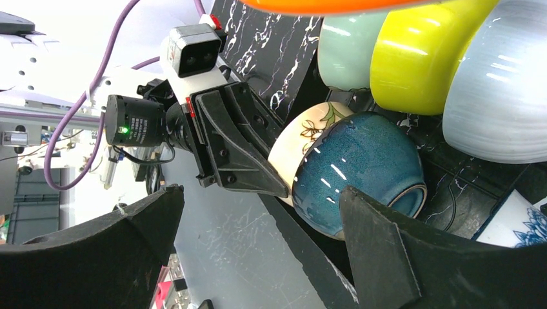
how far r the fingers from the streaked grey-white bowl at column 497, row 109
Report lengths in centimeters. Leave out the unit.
13.1

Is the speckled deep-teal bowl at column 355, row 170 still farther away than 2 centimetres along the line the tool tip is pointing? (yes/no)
yes

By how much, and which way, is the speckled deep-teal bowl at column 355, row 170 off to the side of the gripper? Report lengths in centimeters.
6.8 to the right

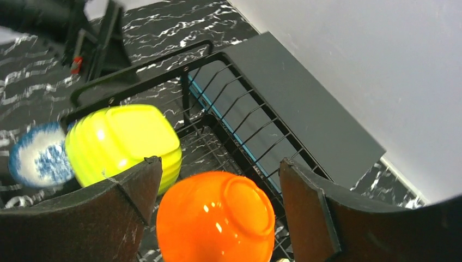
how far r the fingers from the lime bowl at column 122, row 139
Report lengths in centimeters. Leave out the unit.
9.8

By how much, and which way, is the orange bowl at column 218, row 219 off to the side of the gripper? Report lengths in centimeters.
0.2 to the left

